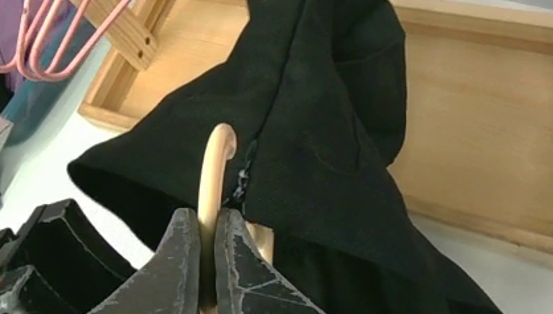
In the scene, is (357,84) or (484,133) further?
(484,133)

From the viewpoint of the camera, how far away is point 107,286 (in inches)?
9.32

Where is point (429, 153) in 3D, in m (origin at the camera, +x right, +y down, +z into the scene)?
(0.157, -0.004, 0.617)

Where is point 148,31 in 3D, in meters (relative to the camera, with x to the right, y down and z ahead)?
(-0.176, -0.172, 0.767)

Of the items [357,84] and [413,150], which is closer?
[357,84]

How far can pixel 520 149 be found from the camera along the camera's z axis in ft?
1.950

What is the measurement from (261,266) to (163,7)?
738 mm

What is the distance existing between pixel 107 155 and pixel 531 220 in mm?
471

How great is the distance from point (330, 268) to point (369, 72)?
0.107m

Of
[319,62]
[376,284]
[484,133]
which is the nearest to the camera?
[319,62]

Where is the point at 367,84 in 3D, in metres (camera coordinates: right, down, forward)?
(0.045, -0.037, 0.298)

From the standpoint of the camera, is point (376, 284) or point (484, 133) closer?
point (376, 284)

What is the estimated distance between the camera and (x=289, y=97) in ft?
0.713

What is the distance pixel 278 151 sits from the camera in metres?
0.208

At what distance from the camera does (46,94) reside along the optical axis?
777 mm

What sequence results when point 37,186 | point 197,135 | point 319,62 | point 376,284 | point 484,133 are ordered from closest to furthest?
point 197,135 → point 319,62 → point 376,284 → point 484,133 → point 37,186

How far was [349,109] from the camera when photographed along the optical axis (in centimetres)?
24.7

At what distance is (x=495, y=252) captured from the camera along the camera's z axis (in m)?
0.561

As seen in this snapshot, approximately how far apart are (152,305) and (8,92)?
78.7cm

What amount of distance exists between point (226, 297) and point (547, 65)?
61.5 cm

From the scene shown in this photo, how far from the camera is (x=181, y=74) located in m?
0.747

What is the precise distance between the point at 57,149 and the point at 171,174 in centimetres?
62.1

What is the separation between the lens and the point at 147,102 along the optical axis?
2.446 ft
